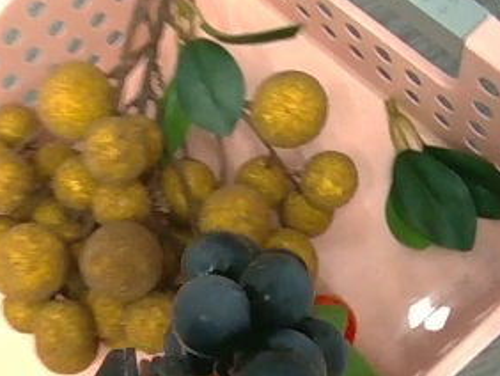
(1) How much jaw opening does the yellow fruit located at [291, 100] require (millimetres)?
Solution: 26 mm
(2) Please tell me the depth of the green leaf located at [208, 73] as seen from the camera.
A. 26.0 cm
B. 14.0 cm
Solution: A
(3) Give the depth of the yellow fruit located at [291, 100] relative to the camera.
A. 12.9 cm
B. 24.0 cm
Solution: B
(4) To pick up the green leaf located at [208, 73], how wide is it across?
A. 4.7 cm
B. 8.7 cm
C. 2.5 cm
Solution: C
